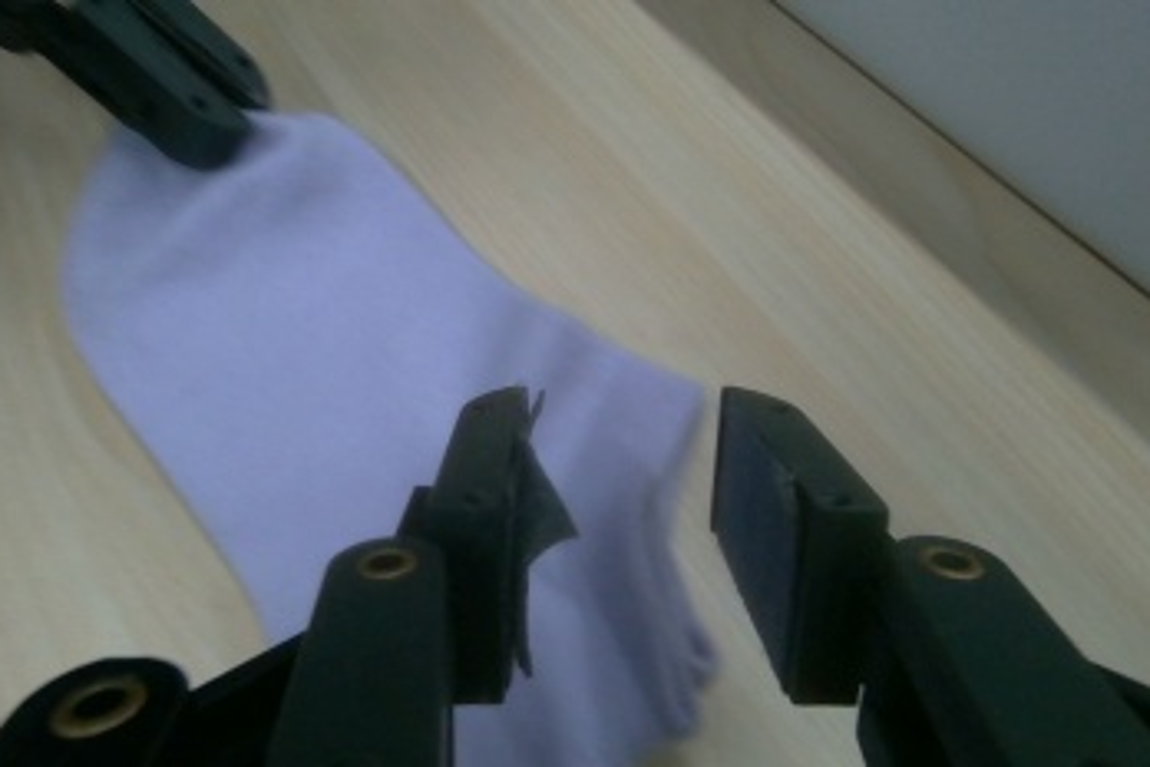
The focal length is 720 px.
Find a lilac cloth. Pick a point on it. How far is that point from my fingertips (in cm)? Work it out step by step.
Where the fingertips would meet: pixel (614, 438), depth ~ 11.2 cm
Lilac cloth: pixel (299, 322), depth ~ 16.9 cm
Ahead = object depth - fingertip depth = 16.9 - 11.2 = 5.7 cm
Right of the fingertips ~ -7.0 cm
Down from the fingertips ~ -2.4 cm
Distance = sqrt(ahead**2 + right**2 + down**2) = sqrt(5.7**2 + (-7.0)**2 + (-2.4)**2) = 9.3 cm
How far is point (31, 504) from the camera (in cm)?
15.3
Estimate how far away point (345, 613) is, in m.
0.06
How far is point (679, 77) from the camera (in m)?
0.20
